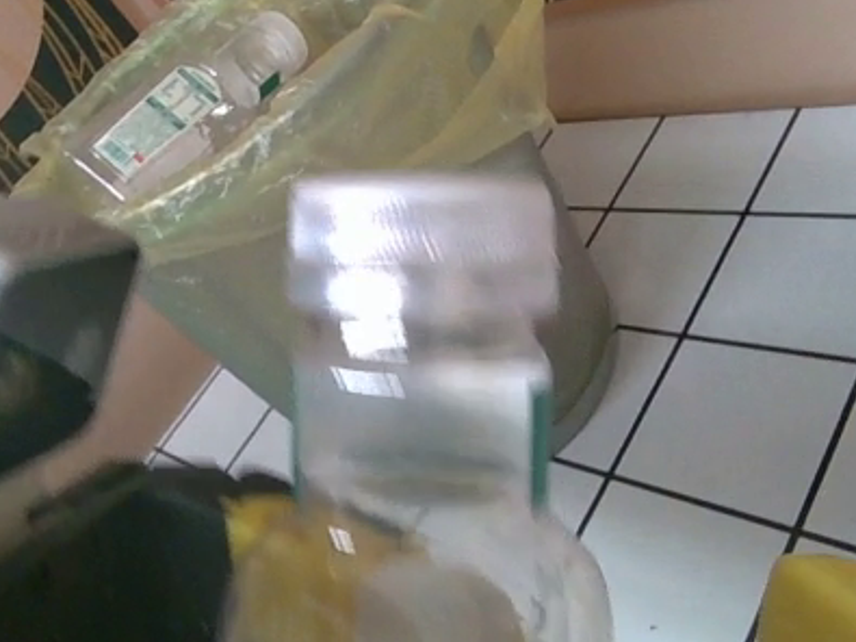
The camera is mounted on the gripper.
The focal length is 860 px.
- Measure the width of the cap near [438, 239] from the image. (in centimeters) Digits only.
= 1.8
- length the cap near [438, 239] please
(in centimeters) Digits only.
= 3.7
